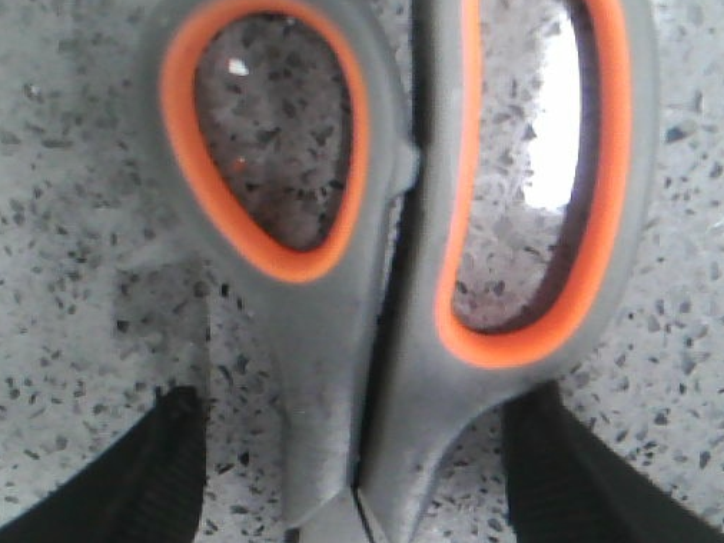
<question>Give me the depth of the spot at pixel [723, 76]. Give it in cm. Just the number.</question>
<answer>10.9</answer>
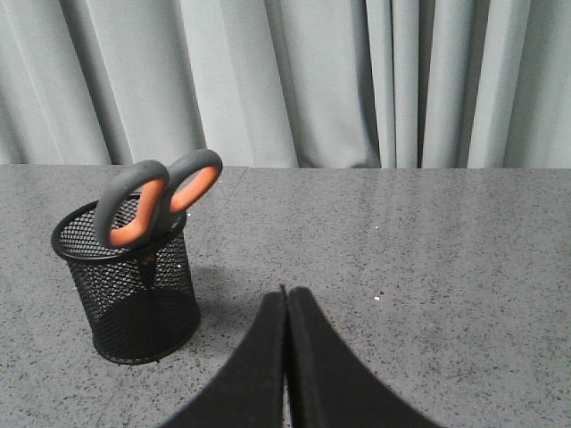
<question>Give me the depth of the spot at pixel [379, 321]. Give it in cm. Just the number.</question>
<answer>33.7</answer>
